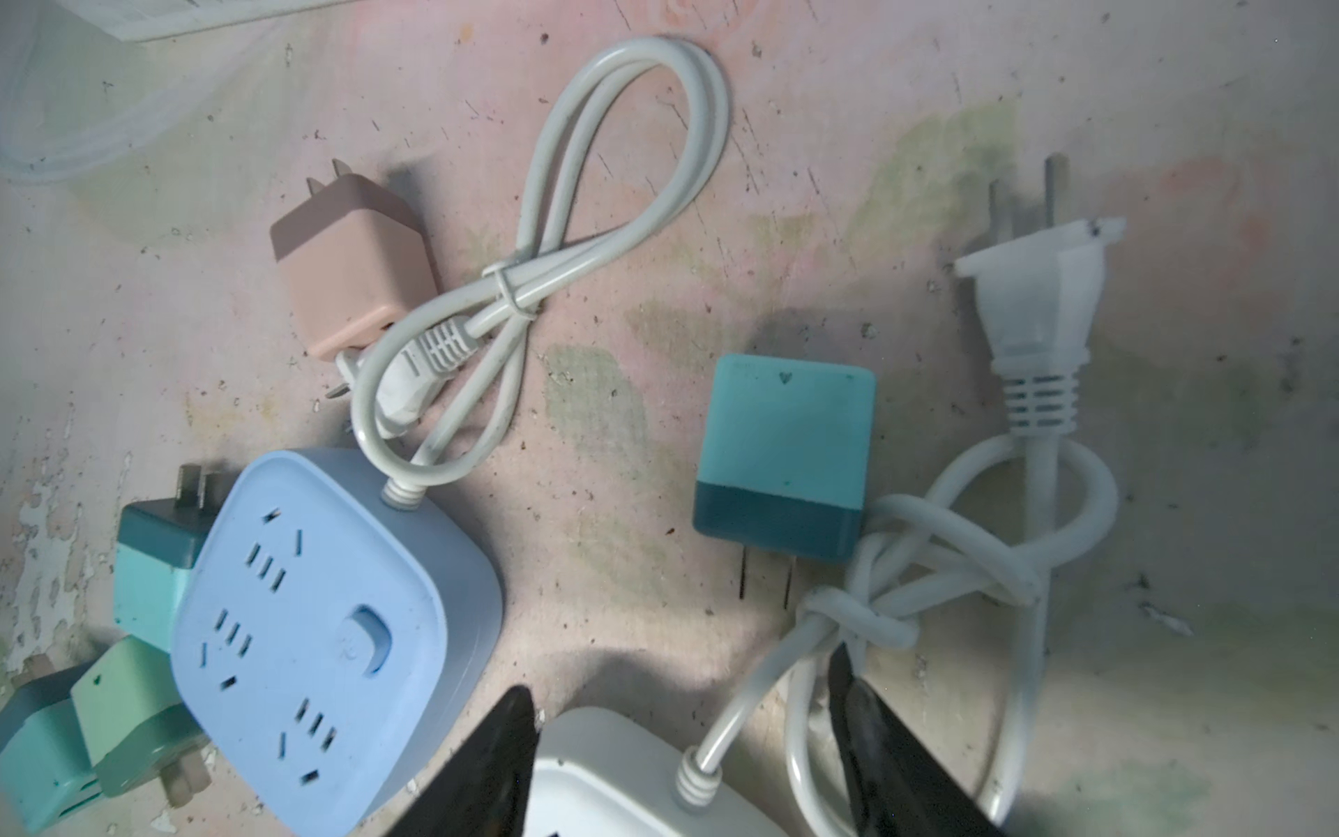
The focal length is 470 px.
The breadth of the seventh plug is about 40 millimetres.
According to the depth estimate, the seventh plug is 116 millimetres from the camera.
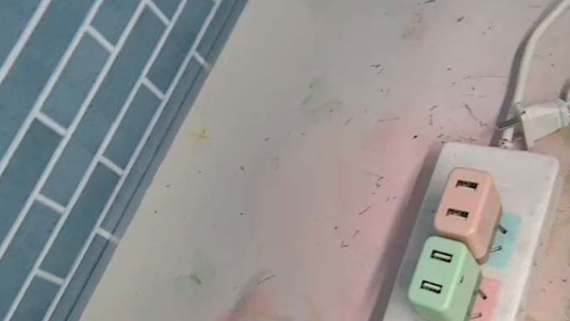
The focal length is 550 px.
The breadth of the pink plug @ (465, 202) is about 38 millimetres.
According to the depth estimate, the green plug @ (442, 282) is 316 millimetres from the camera.
